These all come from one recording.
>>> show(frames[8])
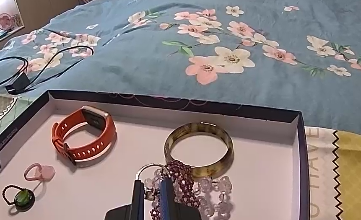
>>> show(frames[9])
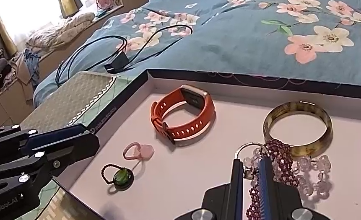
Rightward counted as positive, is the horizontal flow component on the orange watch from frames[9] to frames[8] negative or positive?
negative
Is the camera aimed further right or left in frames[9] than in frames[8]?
left
